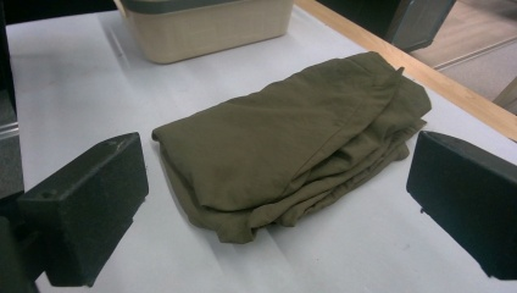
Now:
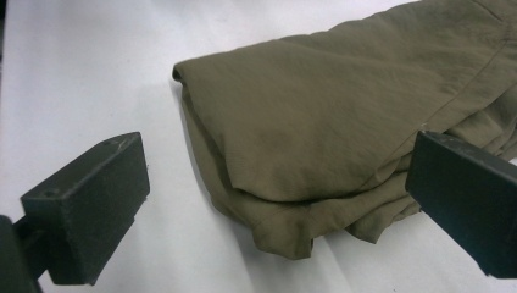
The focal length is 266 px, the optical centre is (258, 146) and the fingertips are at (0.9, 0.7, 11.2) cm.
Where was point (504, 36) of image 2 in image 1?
[372, 83]
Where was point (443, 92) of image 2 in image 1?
[335, 125]
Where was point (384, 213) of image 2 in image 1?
[299, 207]
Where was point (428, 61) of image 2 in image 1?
[329, 104]
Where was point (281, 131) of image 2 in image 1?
[230, 166]
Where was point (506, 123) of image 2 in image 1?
[379, 140]
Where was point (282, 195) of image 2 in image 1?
[233, 206]
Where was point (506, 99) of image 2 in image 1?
[377, 124]
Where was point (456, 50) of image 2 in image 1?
[345, 95]
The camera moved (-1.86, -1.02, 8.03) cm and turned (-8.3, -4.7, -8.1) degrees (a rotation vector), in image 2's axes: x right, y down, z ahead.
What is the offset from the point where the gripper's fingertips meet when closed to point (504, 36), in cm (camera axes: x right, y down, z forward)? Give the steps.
Same point in image 1: (372, 83)
Lens distortion: small
Without the rotation = (372, 83) rotated by (8.3, 4.7, 8.1) degrees = (416, 57)
Parallax in x = 416 - 504 = -88 px
Pixels from centre = 416 - 258 = 158 px
Depth = (focal length × move right - pixels from centre × move ahead) / parallax = (266 × (-1.86) - 158 × 8.03) / (-88) = (-494.76 - 1268.74) / (-88) = -1763.5 / (-88) = 20.0 cm
Right of the camera = (x - centre x) × depth / focal length = (504 - 258) × 20.0 / 266 = 18.5 cm
Down from the camera = (y - centre y) × depth / focal length = (36 - 146) × 20.0 / 266 = -8.3 cm
From the fingertips = (right, down, depth) - fingertips = (18.5, -8.3, 20.0) - (0.9, 0.7, 11.2) = (17.6, -9.0, 8.8) cm
Between the fingers? no
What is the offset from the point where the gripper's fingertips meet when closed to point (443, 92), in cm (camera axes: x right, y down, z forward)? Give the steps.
Same point in image 1: (335, 125)
Lens distortion: small
Without the rotation = (335, 125) rotated by (8.3, 4.7, 8.1) degrees = (366, 98)
Parallax in x = 366 - 443 = -77 px
Pixels from centre = 366 - 258 = 108 px
Depth = (focal length × move right - pixels from centre × move ahead) / parallax = (266 × (-1.86) - 108 × 8.03) / (-77) = (-494.76 - 867.24) / (-77) = -1362 / (-77) = 17.7 cm
Right of the camera ≈ 12.5 cm
Down from the camera ≈ -3.6 cm
From the fingertips = (right, down, depth) - fingertips = (12.5, -3.6, 17.7) - (0.9, 0.7, 11.2) = (11.6, -4.3, 6.5) cm
Between the fingers? no
